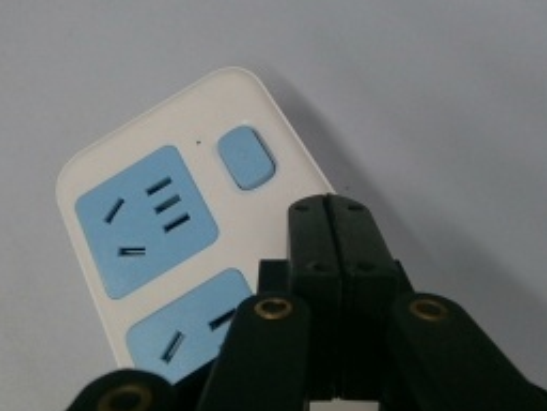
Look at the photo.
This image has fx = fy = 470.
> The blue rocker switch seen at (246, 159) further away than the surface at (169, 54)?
no
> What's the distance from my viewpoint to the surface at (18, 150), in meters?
About 0.182 meters from the camera.
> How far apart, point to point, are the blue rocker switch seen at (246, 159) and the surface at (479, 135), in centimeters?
They're about 7.5 centimeters apart.
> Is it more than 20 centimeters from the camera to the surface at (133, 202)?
no
